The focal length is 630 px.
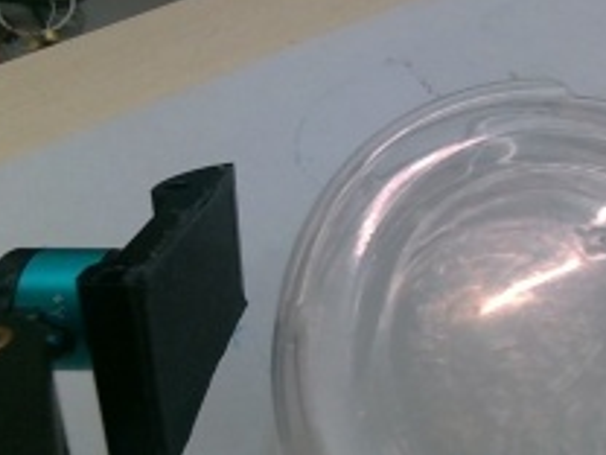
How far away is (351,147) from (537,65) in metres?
0.104

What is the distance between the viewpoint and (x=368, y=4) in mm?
340

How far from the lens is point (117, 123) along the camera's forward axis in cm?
28.5

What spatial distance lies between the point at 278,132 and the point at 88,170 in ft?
0.261

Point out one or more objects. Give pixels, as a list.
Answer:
- clear lidded cup (581,333)

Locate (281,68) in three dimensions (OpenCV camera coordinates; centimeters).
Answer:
(-0.9, -7.4, 29.6)

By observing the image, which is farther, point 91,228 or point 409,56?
point 409,56

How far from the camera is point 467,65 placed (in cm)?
29.3

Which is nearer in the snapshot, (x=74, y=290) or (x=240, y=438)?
(x=74, y=290)

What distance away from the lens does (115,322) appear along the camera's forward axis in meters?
0.079

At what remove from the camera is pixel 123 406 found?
8.2cm

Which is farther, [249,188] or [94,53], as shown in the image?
[94,53]

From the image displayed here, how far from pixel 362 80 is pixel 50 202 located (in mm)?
143

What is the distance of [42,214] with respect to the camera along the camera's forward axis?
0.266 metres

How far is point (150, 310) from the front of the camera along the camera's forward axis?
79mm

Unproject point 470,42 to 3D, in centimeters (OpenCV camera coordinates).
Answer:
(8.2, -9.1, 30.0)

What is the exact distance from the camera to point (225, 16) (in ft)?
1.112
